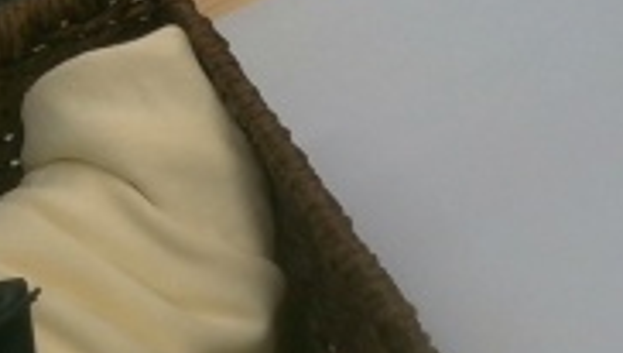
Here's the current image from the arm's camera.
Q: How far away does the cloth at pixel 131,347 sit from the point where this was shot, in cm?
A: 18 cm
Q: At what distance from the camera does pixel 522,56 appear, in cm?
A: 36 cm
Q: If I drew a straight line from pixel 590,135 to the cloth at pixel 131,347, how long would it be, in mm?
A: 236 mm
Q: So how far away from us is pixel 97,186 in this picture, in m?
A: 0.20 m
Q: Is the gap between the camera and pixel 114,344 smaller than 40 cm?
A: yes
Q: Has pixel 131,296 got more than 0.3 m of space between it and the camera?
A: no
